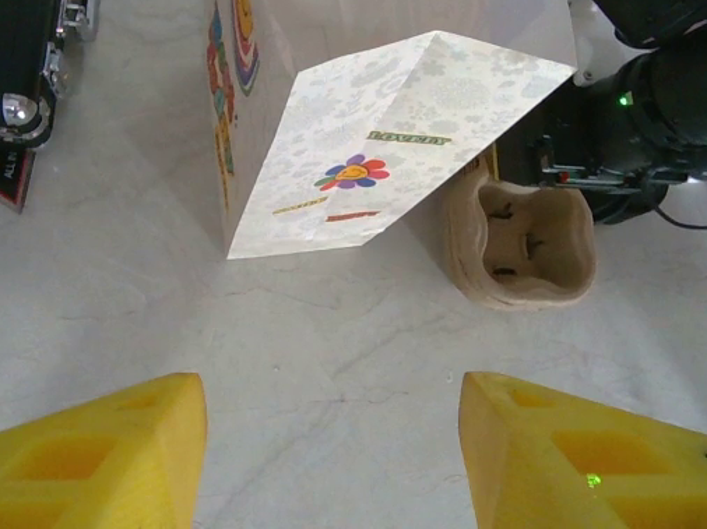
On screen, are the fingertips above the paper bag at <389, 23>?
Nope.
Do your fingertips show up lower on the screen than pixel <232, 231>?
Yep.
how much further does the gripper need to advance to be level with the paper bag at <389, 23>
32 cm more.
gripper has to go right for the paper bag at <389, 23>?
yep
